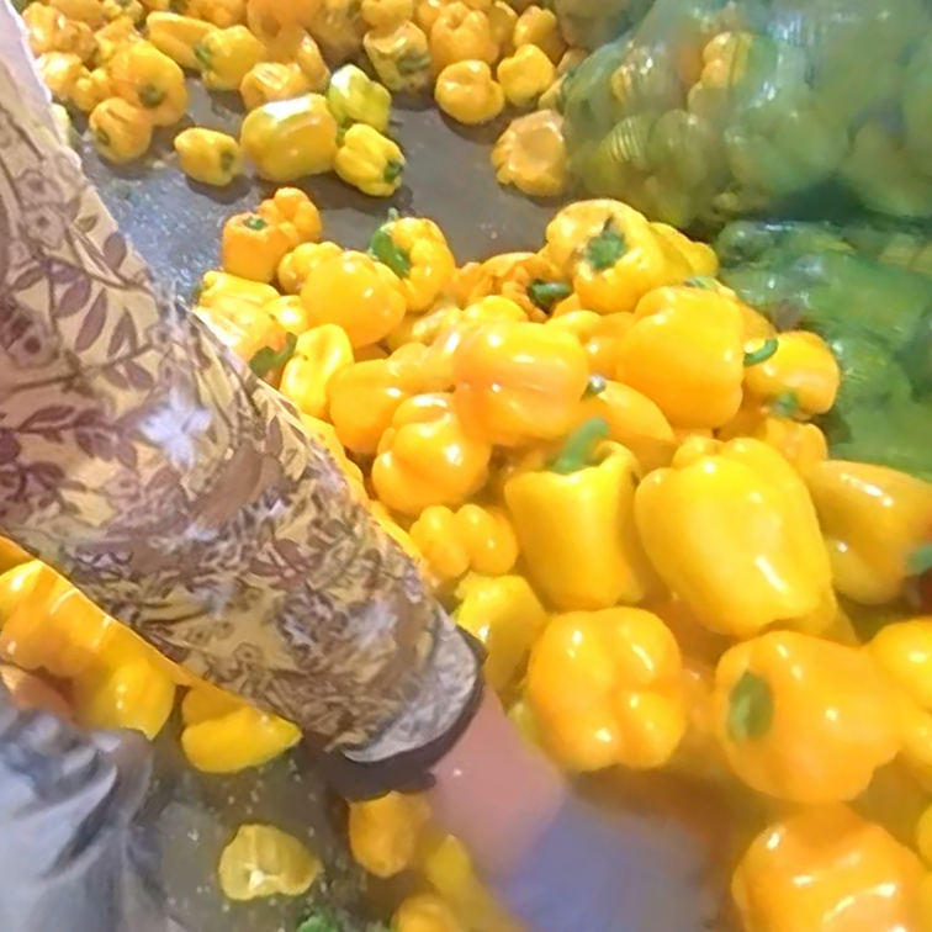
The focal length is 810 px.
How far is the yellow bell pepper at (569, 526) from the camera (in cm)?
49.4
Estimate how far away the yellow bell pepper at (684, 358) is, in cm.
52.9
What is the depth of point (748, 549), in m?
0.408
